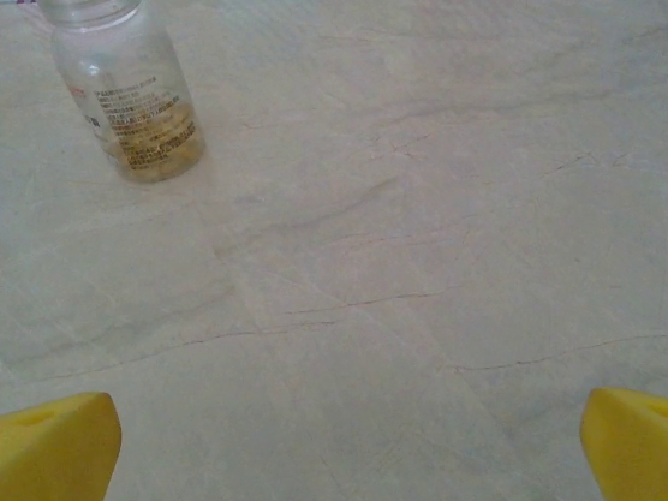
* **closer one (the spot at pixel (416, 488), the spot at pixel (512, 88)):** spot at pixel (416, 488)
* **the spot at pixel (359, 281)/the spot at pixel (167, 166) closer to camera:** spot at pixel (359, 281)
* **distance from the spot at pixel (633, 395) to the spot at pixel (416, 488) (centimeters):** 8.6
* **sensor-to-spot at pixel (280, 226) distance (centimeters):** 22.2
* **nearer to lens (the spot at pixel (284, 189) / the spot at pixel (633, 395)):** spot at pixel (633, 395)
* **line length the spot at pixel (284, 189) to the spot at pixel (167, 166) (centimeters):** 6.2
